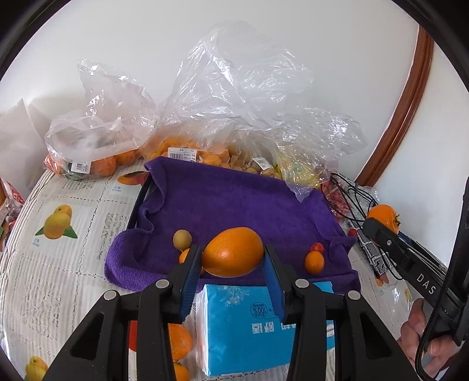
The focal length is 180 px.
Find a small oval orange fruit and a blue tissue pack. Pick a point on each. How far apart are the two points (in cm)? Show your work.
Small oval orange fruit: at (235, 251), depth ~ 10.2 cm
Blue tissue pack: at (241, 336), depth ~ 11.8 cm
Offset in the image plane ~ 8.1 cm
Depth offset = 11.8 - 10.2 = 1.6 cm
Total distance = sqrt(offset in the image plane**2 + depth offset**2) = sqrt(8.1**2 + 1.6**2) = 8.3 cm
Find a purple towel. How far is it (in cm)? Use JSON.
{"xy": [204, 200], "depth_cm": 29.2}
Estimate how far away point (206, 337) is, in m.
0.12
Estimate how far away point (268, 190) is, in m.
0.35
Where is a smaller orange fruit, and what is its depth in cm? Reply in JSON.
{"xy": [315, 259], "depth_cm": 23.6}
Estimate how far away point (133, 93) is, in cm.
16.3
